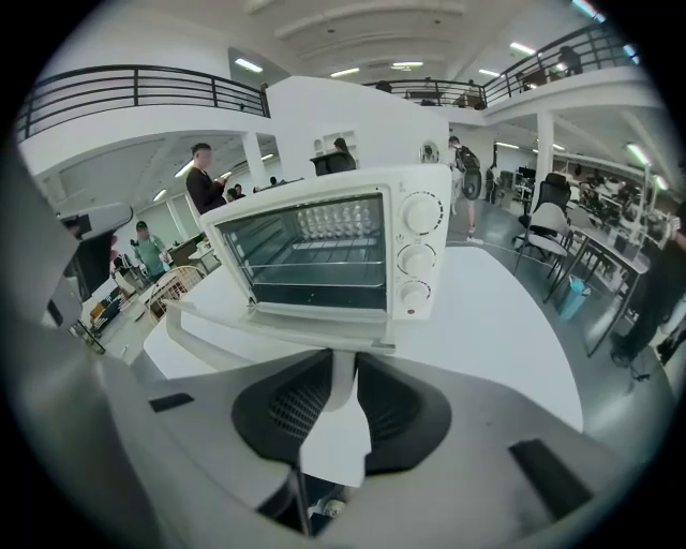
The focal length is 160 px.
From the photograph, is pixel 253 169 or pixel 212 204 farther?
pixel 253 169

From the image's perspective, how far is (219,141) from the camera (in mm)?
2702

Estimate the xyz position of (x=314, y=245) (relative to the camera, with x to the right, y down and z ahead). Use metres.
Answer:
(-0.092, -0.079, 0.510)

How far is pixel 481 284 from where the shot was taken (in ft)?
1.126

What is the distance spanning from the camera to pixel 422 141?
8.956ft

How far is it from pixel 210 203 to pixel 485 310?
2137mm

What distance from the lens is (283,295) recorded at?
357 millimetres

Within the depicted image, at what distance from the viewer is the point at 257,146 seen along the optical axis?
2.819 m

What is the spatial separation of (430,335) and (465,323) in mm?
84

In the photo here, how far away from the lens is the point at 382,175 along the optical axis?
166 millimetres

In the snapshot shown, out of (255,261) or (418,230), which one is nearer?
(418,230)

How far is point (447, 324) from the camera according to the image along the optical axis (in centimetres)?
27.9

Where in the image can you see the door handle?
(268, 335)

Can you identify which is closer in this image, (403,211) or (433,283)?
(403,211)

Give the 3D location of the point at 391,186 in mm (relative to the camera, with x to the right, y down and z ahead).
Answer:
(56, -96, 169)

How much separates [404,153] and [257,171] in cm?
325.5

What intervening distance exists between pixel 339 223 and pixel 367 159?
3.548 m

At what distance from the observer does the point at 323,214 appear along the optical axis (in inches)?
18.55
